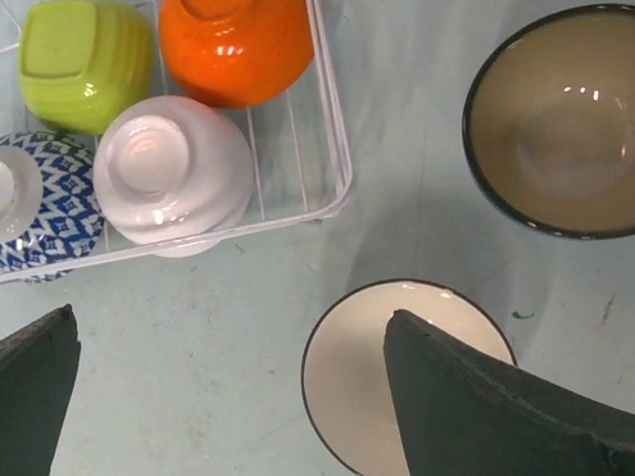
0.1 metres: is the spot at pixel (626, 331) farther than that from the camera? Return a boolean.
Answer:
True
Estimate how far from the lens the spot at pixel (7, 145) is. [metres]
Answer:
0.362 metres.
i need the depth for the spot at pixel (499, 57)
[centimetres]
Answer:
32.1 centimetres.
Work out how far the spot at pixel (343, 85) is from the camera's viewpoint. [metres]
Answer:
0.403 metres.
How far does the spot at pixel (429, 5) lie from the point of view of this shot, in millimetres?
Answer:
402 millimetres.
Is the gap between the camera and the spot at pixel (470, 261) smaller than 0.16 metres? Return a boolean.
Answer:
False
